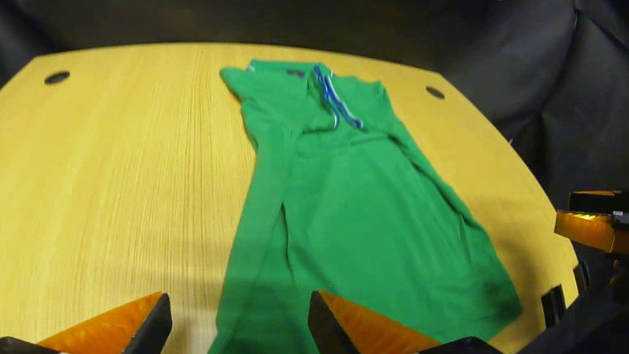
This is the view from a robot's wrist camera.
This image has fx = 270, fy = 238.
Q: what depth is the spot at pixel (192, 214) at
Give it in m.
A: 0.211 m.
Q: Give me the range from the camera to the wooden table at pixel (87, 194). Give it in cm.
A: 18.2 cm.
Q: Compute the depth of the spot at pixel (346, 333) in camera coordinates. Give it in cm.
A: 9.7 cm.
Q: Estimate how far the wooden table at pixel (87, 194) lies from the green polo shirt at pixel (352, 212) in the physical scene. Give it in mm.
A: 264 mm.
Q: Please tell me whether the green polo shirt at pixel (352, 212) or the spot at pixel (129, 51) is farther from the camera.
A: The spot at pixel (129, 51).
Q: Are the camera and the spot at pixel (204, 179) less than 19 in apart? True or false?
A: True.
